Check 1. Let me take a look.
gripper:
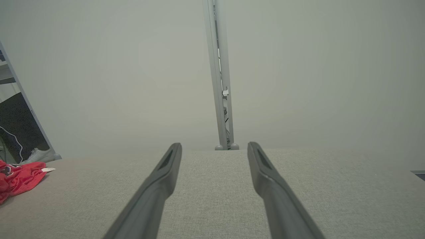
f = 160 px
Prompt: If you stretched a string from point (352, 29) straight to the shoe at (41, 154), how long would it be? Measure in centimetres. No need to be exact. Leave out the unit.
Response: 200

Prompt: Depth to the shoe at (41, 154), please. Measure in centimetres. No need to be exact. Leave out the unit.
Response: 123

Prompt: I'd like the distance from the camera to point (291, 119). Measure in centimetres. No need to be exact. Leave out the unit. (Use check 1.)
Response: 68

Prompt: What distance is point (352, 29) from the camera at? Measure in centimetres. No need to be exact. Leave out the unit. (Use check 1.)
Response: 52

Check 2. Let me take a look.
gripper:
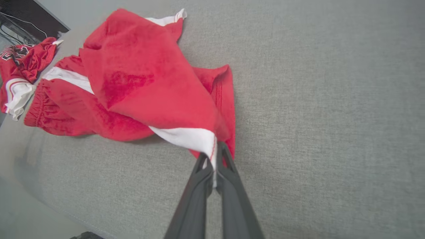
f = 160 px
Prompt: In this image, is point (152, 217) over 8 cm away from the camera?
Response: Yes

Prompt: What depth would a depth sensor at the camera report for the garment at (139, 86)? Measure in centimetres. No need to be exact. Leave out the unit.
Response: 17

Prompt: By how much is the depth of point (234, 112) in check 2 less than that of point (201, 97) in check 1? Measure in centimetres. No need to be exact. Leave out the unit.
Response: 53

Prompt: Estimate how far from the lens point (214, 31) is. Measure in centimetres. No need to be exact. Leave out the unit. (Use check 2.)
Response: 21

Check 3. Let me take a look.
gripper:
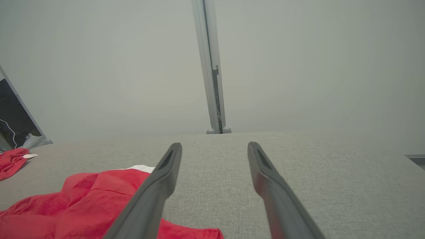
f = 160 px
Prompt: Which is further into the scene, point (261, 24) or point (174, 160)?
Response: point (261, 24)

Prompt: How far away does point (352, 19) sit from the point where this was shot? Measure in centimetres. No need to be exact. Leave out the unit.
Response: 48

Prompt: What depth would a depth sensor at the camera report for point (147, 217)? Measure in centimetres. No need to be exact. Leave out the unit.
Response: 6

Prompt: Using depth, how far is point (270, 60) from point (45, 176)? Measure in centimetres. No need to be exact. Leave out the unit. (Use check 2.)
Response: 36

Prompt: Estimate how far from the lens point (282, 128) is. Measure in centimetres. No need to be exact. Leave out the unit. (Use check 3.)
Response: 69

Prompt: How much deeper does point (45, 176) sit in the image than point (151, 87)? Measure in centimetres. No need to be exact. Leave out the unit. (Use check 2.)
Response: 9

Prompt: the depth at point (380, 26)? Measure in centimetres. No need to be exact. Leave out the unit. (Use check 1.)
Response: 50

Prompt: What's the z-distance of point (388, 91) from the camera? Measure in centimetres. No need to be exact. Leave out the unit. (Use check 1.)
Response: 57

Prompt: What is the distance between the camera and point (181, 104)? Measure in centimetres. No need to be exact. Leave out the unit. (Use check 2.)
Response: 13

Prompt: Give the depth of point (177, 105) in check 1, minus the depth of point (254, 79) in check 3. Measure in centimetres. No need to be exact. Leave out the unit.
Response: 10

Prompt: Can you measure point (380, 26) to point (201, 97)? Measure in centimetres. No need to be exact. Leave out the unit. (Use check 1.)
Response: 66

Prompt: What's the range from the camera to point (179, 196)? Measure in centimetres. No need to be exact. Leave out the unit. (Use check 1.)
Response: 30

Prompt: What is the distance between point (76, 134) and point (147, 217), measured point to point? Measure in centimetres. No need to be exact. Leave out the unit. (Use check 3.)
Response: 105

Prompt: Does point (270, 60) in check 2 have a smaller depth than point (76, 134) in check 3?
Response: Yes

